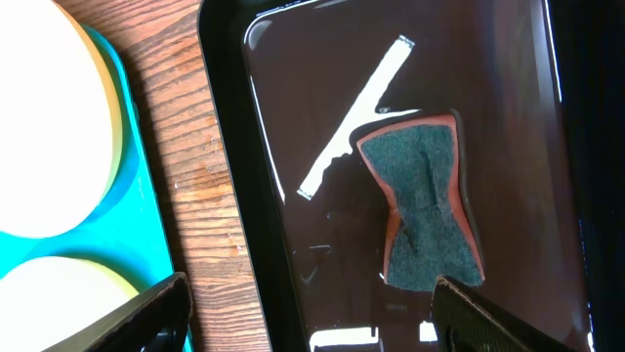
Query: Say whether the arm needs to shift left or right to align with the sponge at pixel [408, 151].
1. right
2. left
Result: 1. right
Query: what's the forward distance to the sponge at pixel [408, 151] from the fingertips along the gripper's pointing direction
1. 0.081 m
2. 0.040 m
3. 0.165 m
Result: 1. 0.081 m
